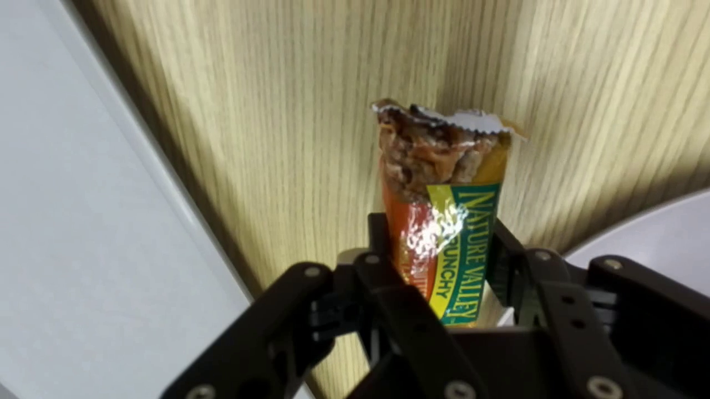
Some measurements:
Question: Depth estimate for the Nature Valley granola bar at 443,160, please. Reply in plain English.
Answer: 5.1 in.

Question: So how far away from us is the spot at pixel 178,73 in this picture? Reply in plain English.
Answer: About 7.1 in from the camera.

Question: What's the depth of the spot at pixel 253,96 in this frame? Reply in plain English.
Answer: Estimated at 7.1 in.

